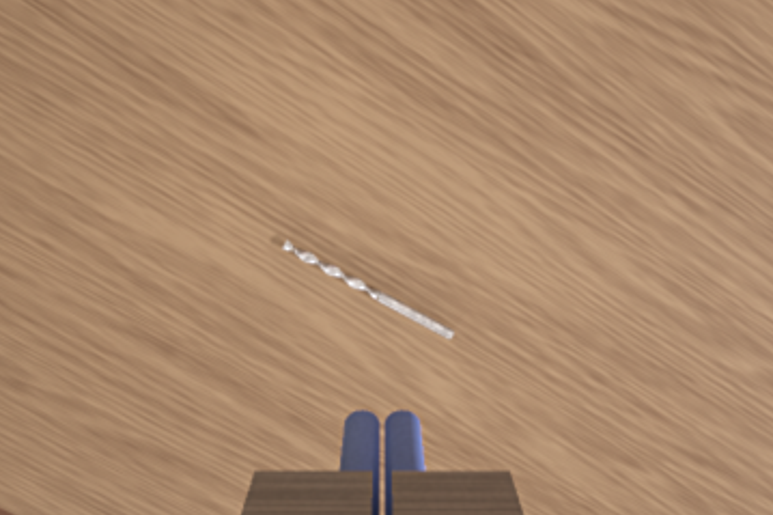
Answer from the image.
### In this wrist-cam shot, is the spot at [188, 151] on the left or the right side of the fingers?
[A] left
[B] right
[A] left

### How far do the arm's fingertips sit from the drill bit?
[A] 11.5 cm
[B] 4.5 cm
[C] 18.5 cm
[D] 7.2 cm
[D] 7.2 cm

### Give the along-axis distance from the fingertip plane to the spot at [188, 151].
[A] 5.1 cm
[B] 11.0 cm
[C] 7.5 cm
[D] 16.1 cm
[C] 7.5 cm

